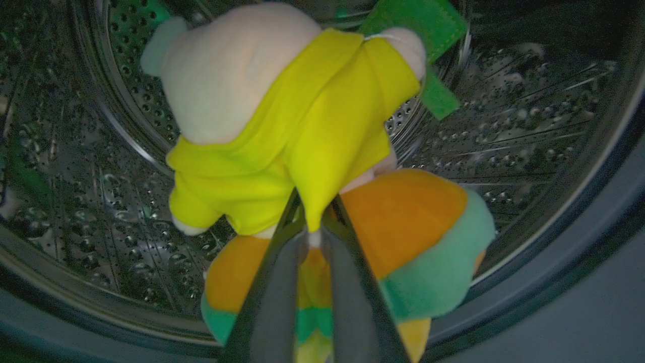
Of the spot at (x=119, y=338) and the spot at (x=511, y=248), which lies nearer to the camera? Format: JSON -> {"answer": "spot at (x=119, y=338)"}
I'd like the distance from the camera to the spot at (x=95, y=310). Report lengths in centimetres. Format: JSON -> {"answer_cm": 13.5}
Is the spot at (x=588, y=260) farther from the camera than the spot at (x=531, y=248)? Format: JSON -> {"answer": false}
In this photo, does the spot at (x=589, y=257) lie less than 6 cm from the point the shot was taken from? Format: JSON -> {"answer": false}
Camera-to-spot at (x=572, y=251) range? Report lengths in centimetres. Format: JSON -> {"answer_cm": 12.7}
